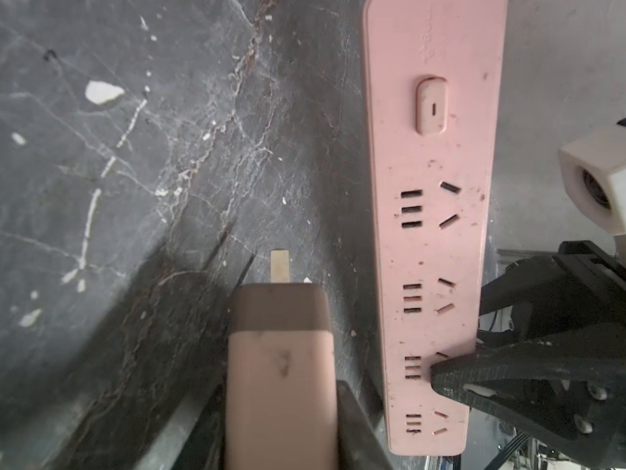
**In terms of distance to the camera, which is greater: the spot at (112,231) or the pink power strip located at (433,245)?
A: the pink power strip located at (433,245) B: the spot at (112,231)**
A

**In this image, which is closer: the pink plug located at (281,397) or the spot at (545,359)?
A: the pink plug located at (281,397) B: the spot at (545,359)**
A

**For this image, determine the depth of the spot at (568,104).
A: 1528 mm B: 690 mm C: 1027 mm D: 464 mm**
D

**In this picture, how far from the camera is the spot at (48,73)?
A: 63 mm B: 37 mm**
A

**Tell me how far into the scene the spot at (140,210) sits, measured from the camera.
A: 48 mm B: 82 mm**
B

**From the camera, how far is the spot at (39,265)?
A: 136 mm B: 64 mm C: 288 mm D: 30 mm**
B

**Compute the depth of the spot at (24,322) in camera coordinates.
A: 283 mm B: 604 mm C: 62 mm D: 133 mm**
C

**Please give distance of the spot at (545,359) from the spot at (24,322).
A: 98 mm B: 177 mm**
B

